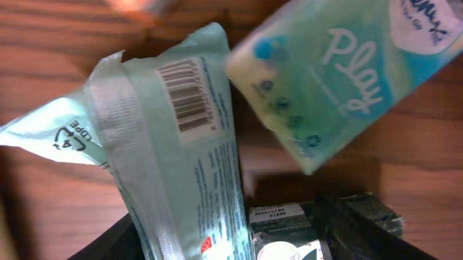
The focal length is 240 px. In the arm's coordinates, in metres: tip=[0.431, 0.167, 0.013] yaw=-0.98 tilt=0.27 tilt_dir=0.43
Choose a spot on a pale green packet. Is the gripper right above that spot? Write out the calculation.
Pale green packet: pixel (152, 101)
Spot straight below the gripper: (227, 193)
Offset right in the image ≈ -0.024 m
Offset up in the image ≈ 0.046 m
Image right, in the arm's axes = (cos(yaw), sin(yaw)) = (cos(-0.98), sin(-0.98)) = (0.557, -0.830)
Image up, in the arm's axes = (-sin(yaw), cos(yaw)) = (0.830, 0.557)
Move = offset right × image right + offset up × image up = -0.024 × (0.557, -0.830) + 0.046 × (0.830, 0.557) = (0.025, 0.046) m
Target = tip + move = (0.431, 0.167) + (0.025, 0.046) = (0.456, 0.213) m
Distance to move = √(0.025² + 0.046²) = 0.052 m
Lined up (within 0.02 m)? 0.052 ≥ 0.02, so no
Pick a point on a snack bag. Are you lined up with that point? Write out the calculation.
Snack bag: pixel (336, 58)
Spot straight below the gripper: (227, 193)
Offset right in the image ≈ 0.037 m
Offset up in the image ≈ 0.061 m
Image right, in the arm's axes = (cos(yaw), sin(yaw)) = (cos(-0.98), sin(-0.98)) = (0.557, -0.830)
Image up, in the arm's axes = (-sin(yaw), cos(yaw)) = (0.830, 0.557)
Move = offset right × image right + offset up × image up = 0.037 × (0.557, -0.830) + 0.061 × (0.830, 0.557) = (0.071, 0.003) m
Target = tip + move = (0.431, 0.167) + (0.071, 0.003) = (0.502, 0.170) m
Distance to move = √(0.071² + 0.003²) = 0.071 m
Lined up (within 0.02 m)? 0.071 ≥ 0.02, so no
